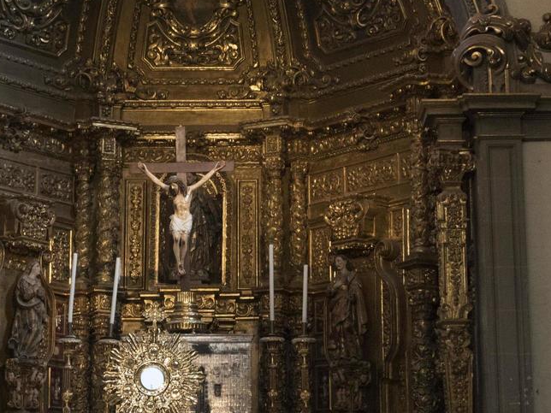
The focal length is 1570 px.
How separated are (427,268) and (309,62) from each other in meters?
3.37

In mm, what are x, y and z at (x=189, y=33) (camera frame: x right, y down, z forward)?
(-962, -1935, 17540)

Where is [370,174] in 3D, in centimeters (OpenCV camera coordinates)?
(99, -33, 1639)

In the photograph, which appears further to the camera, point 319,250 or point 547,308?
point 319,250

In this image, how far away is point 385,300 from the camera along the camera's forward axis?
15.9 meters

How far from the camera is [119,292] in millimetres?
16613

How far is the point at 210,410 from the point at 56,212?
2.76 metres

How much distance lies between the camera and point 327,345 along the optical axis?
53.2 ft

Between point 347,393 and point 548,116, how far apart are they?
355cm

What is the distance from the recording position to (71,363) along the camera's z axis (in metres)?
16.1

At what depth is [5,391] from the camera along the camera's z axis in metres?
15.5

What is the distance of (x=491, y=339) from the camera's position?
1374 cm

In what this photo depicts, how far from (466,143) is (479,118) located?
0.35m

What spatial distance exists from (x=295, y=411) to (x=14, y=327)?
9.86 ft

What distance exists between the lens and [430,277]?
14832 mm

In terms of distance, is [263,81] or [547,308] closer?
[547,308]

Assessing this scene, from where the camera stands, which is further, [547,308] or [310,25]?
[310,25]

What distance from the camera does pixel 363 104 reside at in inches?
651

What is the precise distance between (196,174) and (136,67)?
153 centimetres

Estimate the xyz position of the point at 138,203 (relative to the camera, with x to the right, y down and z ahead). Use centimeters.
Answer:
(-149, -4, 1700)

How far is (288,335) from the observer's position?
16.6 meters
